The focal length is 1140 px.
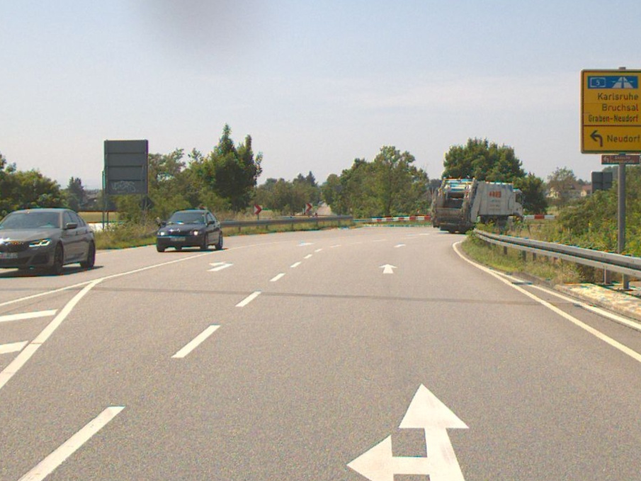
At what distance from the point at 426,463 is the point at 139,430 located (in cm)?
210

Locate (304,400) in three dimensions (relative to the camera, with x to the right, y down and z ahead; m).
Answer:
(-0.12, 1.18, 8.92)

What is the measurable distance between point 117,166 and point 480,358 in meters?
44.1

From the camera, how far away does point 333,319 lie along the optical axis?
1540 centimetres

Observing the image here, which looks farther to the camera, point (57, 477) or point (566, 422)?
point (566, 422)

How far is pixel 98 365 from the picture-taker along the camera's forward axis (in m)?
10.9

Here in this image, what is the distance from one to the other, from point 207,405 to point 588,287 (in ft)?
42.9

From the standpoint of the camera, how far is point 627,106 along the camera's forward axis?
23.9 m

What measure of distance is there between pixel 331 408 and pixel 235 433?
1097 millimetres

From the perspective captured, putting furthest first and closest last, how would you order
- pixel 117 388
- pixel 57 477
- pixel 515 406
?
1. pixel 117 388
2. pixel 515 406
3. pixel 57 477

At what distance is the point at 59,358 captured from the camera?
1144 cm

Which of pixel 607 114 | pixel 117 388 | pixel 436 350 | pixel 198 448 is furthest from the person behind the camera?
pixel 607 114

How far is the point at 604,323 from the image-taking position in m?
15.3

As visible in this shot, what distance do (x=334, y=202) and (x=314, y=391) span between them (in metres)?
66.8

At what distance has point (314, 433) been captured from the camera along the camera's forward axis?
7.71 metres

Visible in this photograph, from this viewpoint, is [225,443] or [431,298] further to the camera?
[431,298]

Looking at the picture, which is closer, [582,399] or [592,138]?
[582,399]

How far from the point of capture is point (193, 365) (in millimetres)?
11096

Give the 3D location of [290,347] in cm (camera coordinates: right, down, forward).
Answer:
(-31, 109, 1227)

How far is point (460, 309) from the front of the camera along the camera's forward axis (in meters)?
17.2

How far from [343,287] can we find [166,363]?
1081 cm

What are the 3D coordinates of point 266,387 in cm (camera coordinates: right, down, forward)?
(-45, 117, 968)

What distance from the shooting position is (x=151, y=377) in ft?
33.4
